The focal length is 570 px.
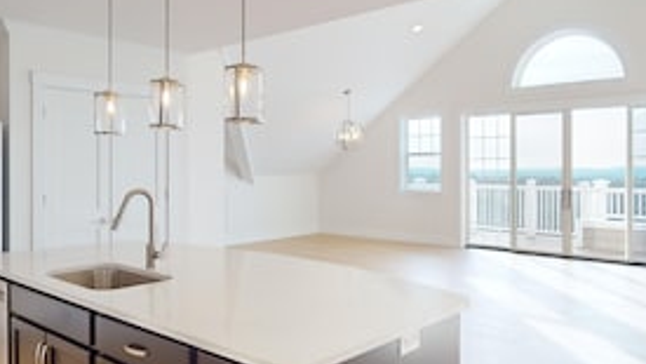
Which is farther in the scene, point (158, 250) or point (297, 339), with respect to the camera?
point (158, 250)

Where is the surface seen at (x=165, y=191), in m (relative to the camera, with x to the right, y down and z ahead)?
(-1.46, 0.08, 5.34)

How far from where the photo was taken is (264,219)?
9.60 m

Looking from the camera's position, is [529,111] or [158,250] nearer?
[158,250]

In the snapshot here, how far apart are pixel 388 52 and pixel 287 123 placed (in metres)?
1.79

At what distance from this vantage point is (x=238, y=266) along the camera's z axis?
2.80 meters

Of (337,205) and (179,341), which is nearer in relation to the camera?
(179,341)

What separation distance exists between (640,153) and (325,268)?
597 centimetres

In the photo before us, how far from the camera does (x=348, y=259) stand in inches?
306

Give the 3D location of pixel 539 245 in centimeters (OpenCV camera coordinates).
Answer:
(325, 94, 854)

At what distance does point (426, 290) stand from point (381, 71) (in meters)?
6.52

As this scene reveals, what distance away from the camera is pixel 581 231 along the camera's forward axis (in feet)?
25.7

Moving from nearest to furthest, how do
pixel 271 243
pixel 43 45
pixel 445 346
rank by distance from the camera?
pixel 445 346
pixel 43 45
pixel 271 243

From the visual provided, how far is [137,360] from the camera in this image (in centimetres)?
198

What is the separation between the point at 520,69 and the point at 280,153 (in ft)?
12.5

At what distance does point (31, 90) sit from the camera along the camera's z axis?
4536mm

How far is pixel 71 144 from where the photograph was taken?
479 cm

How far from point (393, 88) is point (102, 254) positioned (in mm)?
6607

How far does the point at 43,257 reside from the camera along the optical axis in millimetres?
3102

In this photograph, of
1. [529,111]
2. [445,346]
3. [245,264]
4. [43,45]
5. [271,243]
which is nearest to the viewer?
[445,346]

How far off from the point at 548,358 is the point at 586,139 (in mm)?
4462

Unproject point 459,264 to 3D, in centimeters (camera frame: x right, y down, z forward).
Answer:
(177, 105, 738)

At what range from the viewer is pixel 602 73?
732 cm
